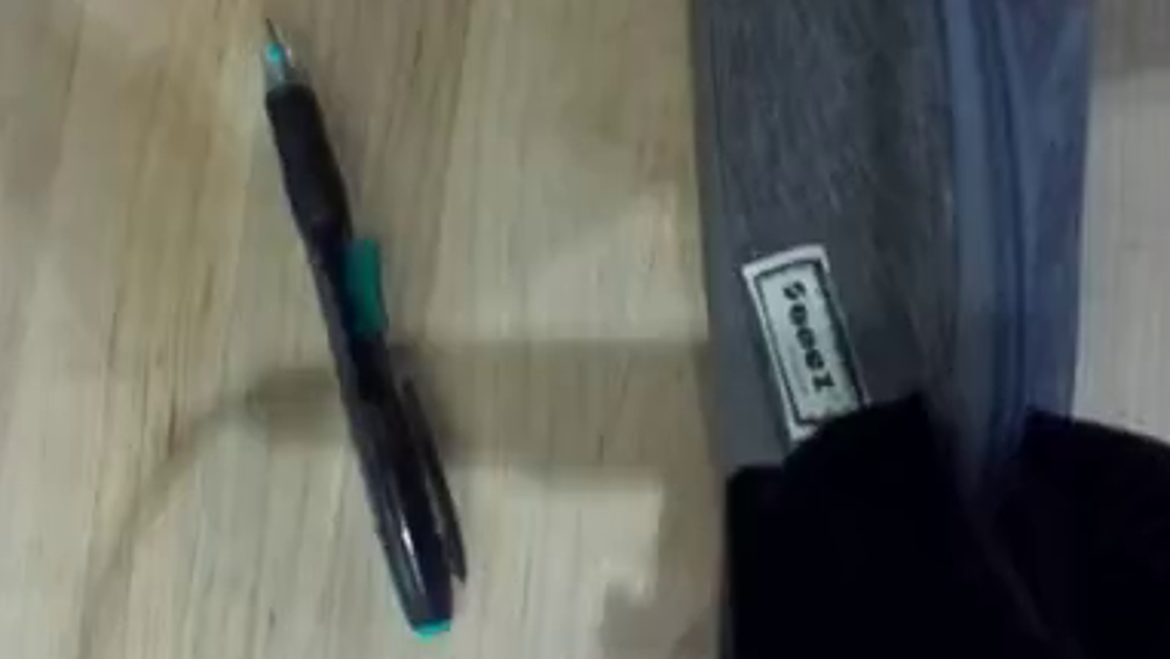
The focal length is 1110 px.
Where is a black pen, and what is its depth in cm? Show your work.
Position in the image: (411, 504)
Opposite edges: (277, 32), (447, 628)
Span in pixels = sqrt((447 - 277)^2 + (628 - 32)^2) = 620 px
Actual span ≈ 14.5 cm
Depth = focal length * actual span / span in pixels = 1110 * 14.5 / 620 = 26.0 cm
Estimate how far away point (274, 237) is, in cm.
26.2
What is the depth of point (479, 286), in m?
0.263
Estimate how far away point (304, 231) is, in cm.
25.6
